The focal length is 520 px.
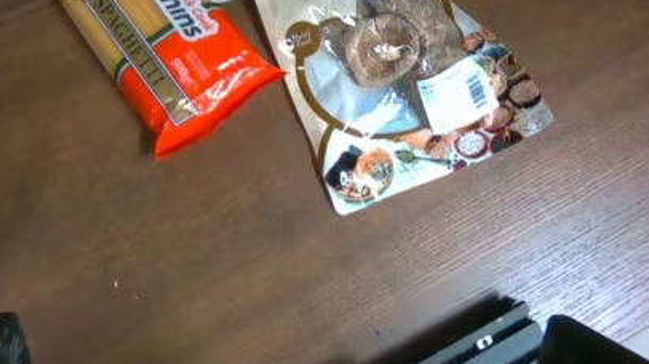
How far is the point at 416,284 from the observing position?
1.164ft

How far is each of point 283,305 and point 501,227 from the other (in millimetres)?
157

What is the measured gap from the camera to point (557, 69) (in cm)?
38.4

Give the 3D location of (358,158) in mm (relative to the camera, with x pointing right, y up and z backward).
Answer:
(22, 16, -352)

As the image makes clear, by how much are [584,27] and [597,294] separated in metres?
0.191

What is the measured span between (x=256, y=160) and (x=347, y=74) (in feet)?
0.278

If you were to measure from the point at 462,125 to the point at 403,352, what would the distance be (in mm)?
155

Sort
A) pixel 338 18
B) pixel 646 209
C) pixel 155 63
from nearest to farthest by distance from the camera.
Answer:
pixel 155 63 < pixel 338 18 < pixel 646 209

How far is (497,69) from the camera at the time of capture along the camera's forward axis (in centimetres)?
35.1

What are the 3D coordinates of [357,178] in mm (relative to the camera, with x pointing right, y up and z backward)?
(21, 3, -351)

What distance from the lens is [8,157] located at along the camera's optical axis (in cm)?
32.7

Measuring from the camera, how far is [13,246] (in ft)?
1.057

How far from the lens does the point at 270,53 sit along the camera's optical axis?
1.161 feet

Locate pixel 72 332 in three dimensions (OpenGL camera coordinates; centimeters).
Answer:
(-16.0, -9.6, -32.2)

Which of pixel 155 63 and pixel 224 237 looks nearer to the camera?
pixel 155 63

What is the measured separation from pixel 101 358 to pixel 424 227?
0.226 metres

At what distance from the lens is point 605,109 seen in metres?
0.386

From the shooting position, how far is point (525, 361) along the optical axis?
33.8 cm

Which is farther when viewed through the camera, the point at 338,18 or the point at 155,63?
the point at 338,18

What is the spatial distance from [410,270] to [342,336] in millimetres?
62

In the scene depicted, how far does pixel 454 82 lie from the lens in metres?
0.343

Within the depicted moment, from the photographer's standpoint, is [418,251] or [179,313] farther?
[418,251]

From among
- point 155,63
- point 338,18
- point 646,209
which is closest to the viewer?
point 155,63
